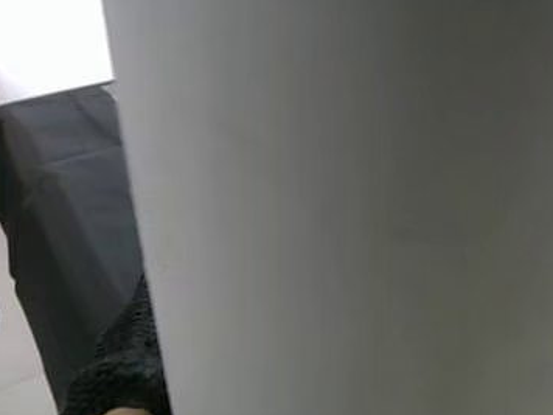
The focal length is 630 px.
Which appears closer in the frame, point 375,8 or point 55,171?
point 375,8

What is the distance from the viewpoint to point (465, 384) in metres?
0.053

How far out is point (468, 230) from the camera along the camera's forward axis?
0.046 m

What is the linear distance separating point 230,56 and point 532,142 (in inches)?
0.87

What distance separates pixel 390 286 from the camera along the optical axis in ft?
0.162

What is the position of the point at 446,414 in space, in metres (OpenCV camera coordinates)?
(0.015, 0.018, 0.055)

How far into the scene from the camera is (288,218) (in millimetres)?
49

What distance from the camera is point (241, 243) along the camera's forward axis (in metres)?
0.052

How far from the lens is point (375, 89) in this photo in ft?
0.140

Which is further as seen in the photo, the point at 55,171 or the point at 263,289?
the point at 55,171

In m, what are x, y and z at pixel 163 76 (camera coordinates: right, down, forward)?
(-0.009, -0.011, 0.051)

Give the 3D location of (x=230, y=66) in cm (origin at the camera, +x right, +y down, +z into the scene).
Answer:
(-0.3, -1.0, 4.6)

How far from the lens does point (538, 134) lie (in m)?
0.042

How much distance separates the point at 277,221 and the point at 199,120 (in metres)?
0.010

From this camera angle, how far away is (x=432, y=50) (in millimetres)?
41

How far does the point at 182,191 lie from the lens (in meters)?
0.054

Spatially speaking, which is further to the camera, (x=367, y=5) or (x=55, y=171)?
(x=55, y=171)

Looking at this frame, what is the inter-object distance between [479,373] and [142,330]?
0.128 feet
